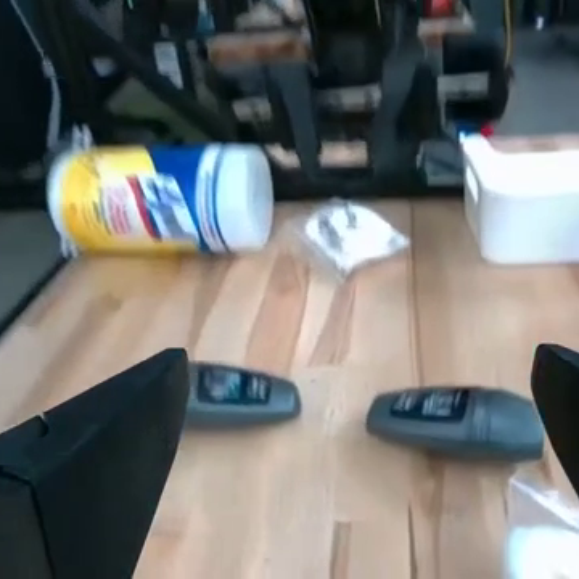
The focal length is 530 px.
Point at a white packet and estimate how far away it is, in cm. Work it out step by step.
Position in the image: (346, 235)
Edges: (305, 255), (382, 218)
Size in the image = √((382 - 305)² + (255 - 218)²) = 85 px
Actual size ≈ 8.9 cm
Depth = focal length × actual size / size in the image = 530 × 8.9 / 85 = 55.5 cm
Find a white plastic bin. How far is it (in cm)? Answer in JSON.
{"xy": [560, 203], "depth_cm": 44.9}
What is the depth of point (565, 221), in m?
0.46
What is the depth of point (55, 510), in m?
0.06
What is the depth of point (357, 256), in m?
0.50
